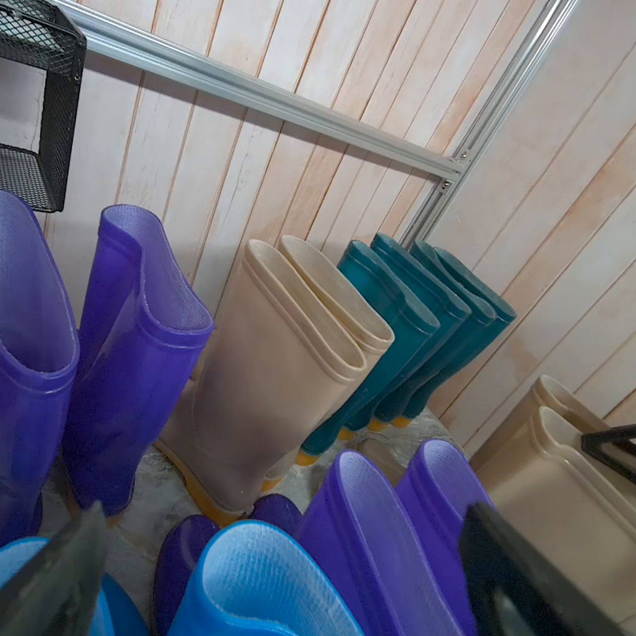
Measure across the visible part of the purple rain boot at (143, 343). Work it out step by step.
Real size ~ 26.3 cm
Endpoints: (110, 517), (164, 233)
Apparent size = sqrt((164 - 110)**2 + (517 - 233)**2) = 289 px
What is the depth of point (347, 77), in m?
0.604
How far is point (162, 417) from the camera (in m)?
0.323
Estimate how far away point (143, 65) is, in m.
0.422
